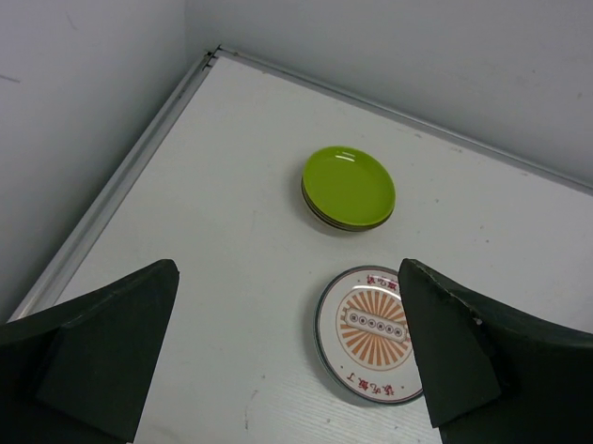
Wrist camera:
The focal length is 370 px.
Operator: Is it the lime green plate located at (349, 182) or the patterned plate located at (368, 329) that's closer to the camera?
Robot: patterned plate
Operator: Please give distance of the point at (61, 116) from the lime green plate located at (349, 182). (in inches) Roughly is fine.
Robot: 16
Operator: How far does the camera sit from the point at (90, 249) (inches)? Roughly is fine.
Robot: 19
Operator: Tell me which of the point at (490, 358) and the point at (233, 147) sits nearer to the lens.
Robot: point at (490, 358)
